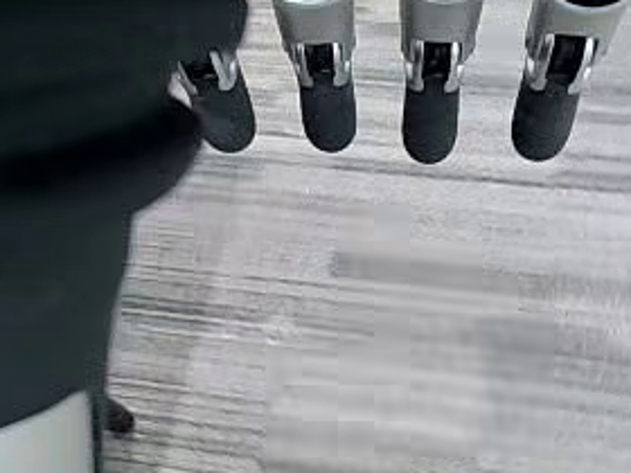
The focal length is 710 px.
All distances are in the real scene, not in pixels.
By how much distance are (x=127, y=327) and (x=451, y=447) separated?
0.335 meters

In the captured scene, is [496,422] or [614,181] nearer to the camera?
[496,422]

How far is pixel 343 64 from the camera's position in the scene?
179 mm

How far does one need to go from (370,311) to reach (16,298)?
60.4cm

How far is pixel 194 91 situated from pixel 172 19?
0.294 ft

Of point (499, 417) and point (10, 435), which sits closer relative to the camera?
point (10, 435)

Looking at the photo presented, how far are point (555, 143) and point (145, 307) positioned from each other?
593mm

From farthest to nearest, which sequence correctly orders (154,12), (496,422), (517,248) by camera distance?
(517,248)
(496,422)
(154,12)

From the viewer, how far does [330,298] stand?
0.678 meters

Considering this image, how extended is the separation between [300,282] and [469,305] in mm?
165

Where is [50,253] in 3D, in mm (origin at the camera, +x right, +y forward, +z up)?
(-24, 68, -2)

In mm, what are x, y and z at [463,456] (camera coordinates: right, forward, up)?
(126, 578, -186)

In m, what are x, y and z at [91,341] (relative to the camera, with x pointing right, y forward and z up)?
(-0.023, 0.076, -0.011)

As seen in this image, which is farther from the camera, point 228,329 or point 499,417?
point 228,329

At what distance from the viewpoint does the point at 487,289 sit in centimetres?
65.1

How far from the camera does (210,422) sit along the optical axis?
63.9 cm

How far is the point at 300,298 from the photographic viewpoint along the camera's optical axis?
684 mm

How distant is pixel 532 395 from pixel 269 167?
36.2 cm

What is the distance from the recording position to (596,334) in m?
0.610

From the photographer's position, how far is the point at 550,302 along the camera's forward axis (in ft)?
2.075

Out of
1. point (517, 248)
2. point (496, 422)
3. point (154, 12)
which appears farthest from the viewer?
point (517, 248)

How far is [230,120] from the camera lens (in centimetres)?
18.4

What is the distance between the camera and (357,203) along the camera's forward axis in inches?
28.61
